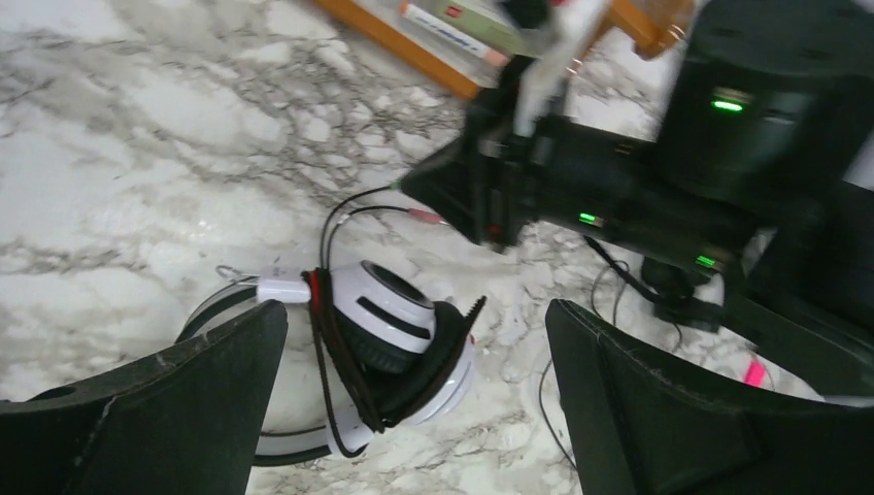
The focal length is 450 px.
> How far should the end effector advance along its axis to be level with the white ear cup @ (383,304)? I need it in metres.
approximately 0.091 metres
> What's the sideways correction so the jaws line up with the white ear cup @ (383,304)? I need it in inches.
1.3 inches left
